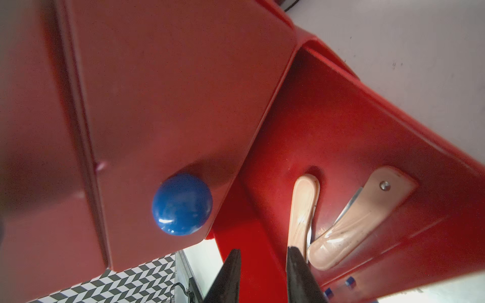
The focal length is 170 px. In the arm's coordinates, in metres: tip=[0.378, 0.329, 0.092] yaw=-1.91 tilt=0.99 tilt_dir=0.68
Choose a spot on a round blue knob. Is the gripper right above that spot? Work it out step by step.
Round blue knob: pixel (182, 199)
Spot straight below the gripper: (328, 221)
Error right in the picture ≈ -0.018 m
Error up in the picture ≈ 0.030 m
Picture right, in the arm's axes = (cos(yaw), sin(yaw)) = (cos(-1.91), sin(-1.91)) = (-0.333, -0.943)
Picture up, in the arm's axes = (-sin(yaw), cos(yaw)) = (0.943, -0.333)
Move = error right * picture right + error up * picture up = -0.018 * (-0.333, -0.943) + 0.030 * (0.943, -0.333) = (0.034, 0.007) m
New position = tip + move = (0.378, 0.329) + (0.034, 0.007) = (0.412, 0.336) m
Length of the move = sqrt(0.034^2 + 0.007^2) = 0.035 m
Lined up (within 0.02 m)? 0.035 >= 0.02, so no
